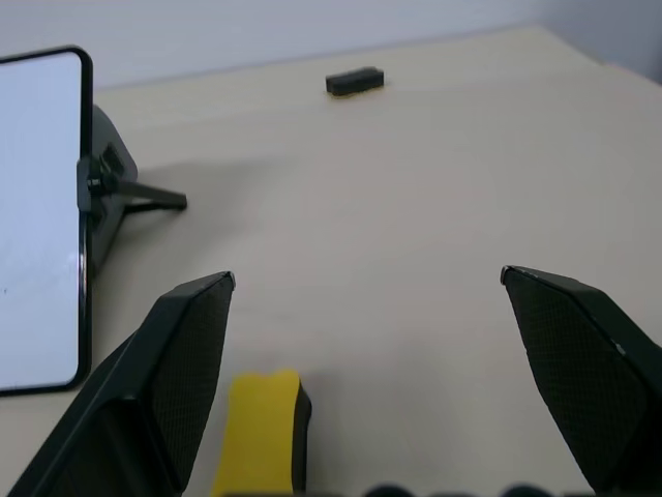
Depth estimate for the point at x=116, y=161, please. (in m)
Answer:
0.295 metres
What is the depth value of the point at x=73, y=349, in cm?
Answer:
21.1 centimetres
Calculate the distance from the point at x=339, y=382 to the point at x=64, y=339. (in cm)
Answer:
14.6 centimetres
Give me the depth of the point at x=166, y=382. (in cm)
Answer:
6.4 centimetres
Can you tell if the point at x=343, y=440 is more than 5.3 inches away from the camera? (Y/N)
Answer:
Y
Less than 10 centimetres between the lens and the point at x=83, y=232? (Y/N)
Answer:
N
